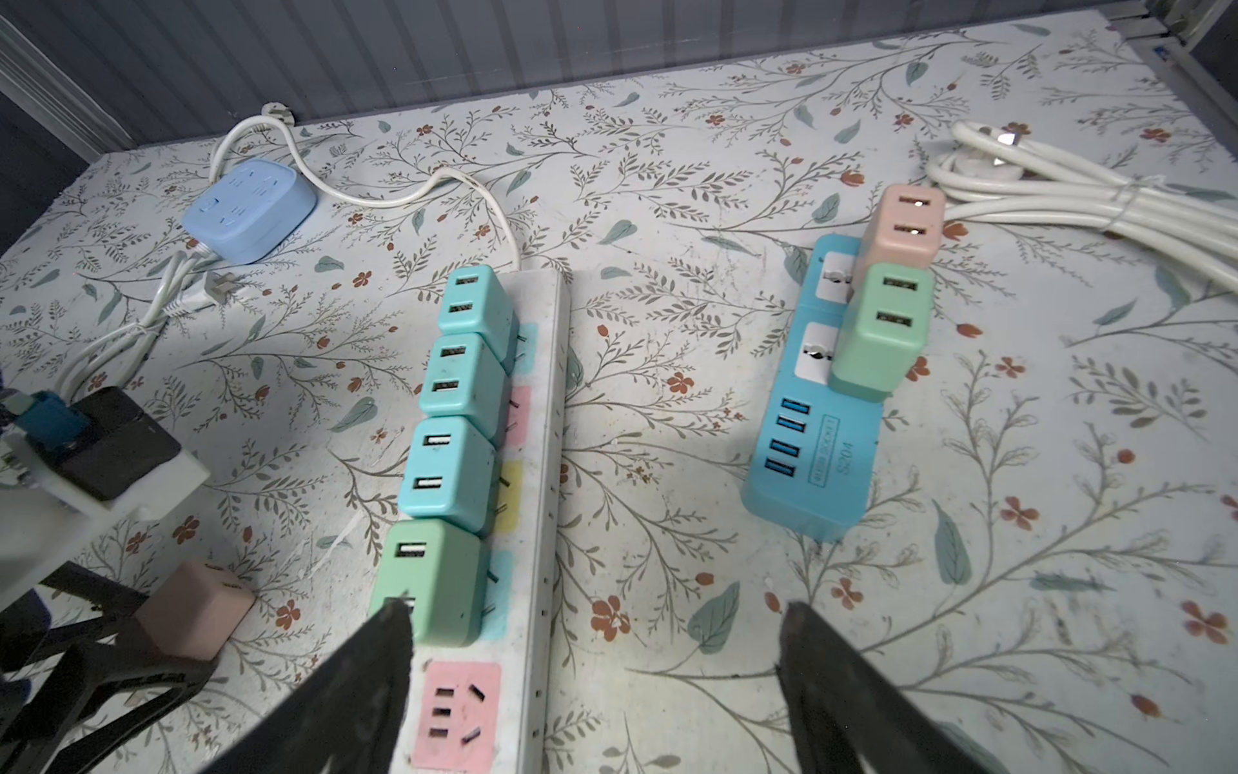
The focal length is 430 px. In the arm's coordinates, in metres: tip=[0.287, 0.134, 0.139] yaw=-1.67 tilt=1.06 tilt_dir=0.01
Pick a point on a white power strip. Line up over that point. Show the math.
White power strip: pixel (546, 469)
Where the gripper would land: (642, 653)
Error right in the picture ≈ -0.043 m
Error up in the picture ≈ 0.076 m
Picture right, in the arm's axes = (cos(yaw), sin(yaw)) = (cos(-1.67), sin(-1.67)) = (-0.099, -0.995)
Picture up, in the arm's axes = (-sin(yaw), cos(yaw)) = (0.995, -0.099)
Move = error right × picture right + error up × picture up = -0.043 × (-0.099, -0.995) + 0.076 × (0.995, -0.099) = (0.080, 0.035) m
New position = tip + move = (0.287, 0.134) + (0.080, 0.035) = (0.367, 0.169) m
Distance to move = √(0.080² + 0.035²) = 0.087 m
Lined up before moving (within 0.02 m)? 0.087 ≥ 0.02, so no
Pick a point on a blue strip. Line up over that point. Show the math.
Blue strip: pixel (814, 456)
Where the gripper would land: (642, 653)
Error right in the picture ≈ 0.086 m
Error up in the picture ≈ 0.071 m
Picture right, in the arm's axes = (cos(yaw), sin(yaw)) = (cos(-1.67), sin(-1.67)) = (-0.099, -0.995)
Picture up, in the arm's axes = (-sin(yaw), cos(yaw)) = (0.995, -0.099)
Move = error right × picture right + error up × picture up = 0.086 × (-0.099, -0.995) + 0.071 × (0.995, -0.099) = (0.062, -0.093) m
New position = tip + move = (0.287, 0.134) + (0.062, -0.093) = (0.349, 0.041) m
Distance to move = √(0.062² + (-0.093)²) = 0.112 m
Lined up before moving (within 0.02 m)? 0.112 ≥ 0.02, so no
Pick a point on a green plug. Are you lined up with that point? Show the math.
Green plug: pixel (430, 582)
Where the gripper would land: (642, 653)
Error right in the picture ≈ -0.070 m
Error up in the picture ≈ 0.020 m
Picture right, in the arm's axes = (cos(yaw), sin(yaw)) = (cos(-1.67), sin(-1.67)) = (-0.099, -0.995)
Picture up, in the arm's axes = (-sin(yaw), cos(yaw)) = (0.995, -0.099)
Move = error right × picture right + error up × picture up = -0.070 × (-0.099, -0.995) + 0.020 × (0.995, -0.099) = (0.027, 0.068) m
New position = tip + move = (0.287, 0.134) + (0.027, 0.068) = (0.314, 0.202) m
Distance to move = √(0.027² + 0.068²) = 0.073 m
Lined up (within 0.02 m)? 0.073 ≥ 0.02, so no
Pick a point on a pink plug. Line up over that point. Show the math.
Pink plug: pixel (195, 614)
Where the gripper would land: (642, 653)
Error right in the picture ≈ -0.230 m
Error up in the picture ≈ 0.019 m
Picture right, in the arm's axes = (cos(yaw), sin(yaw)) = (cos(-1.67), sin(-1.67)) = (-0.099, -0.995)
Picture up, in the arm's axes = (-sin(yaw), cos(yaw)) = (0.995, -0.099)
Move = error right × picture right + error up × picture up = -0.230 × (-0.099, -0.995) + 0.019 × (0.995, -0.099) = (0.042, 0.227) m
New position = tip + move = (0.287, 0.134) + (0.042, 0.227) = (0.329, 0.361) m
Distance to move = √(0.042² + 0.227²) = 0.231 m
Lined up before moving (within 0.02 m)? 0.231 ≥ 0.02, so no
